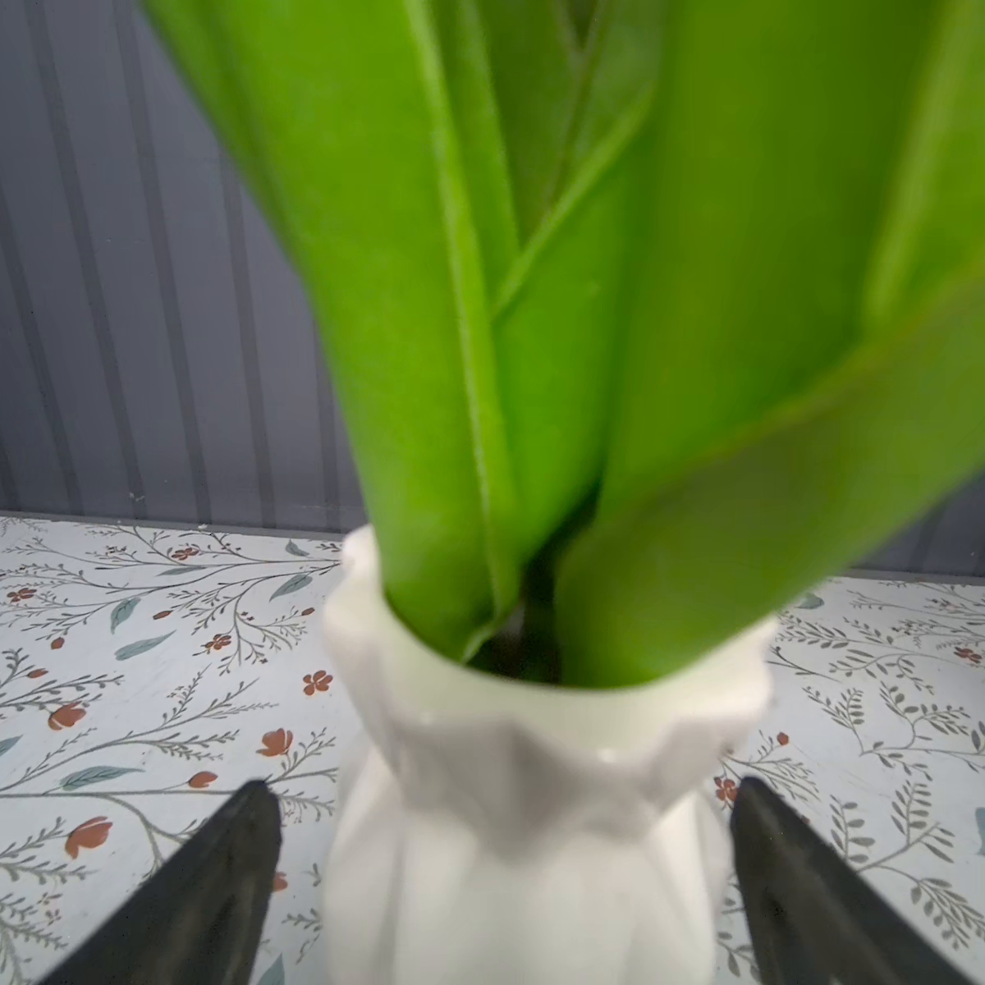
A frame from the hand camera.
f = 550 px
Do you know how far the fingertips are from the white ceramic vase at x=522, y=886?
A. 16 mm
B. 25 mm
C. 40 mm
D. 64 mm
C
